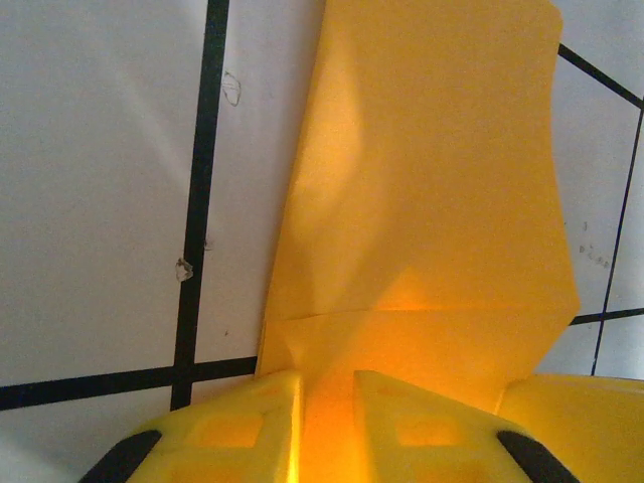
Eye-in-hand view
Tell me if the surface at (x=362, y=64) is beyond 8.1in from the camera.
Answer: No.
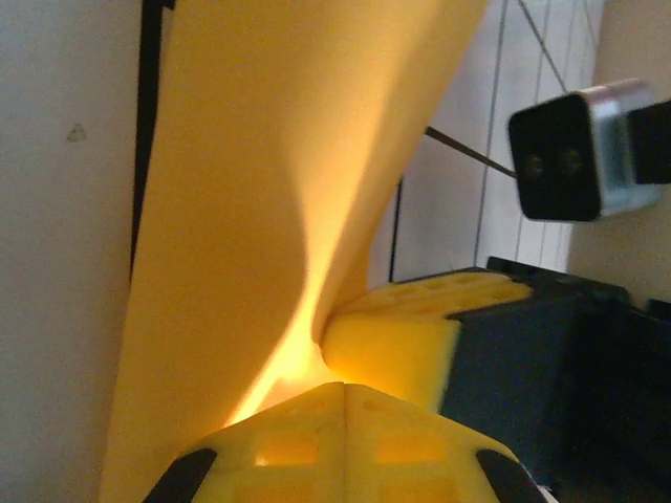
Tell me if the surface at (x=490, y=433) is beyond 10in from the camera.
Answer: No.
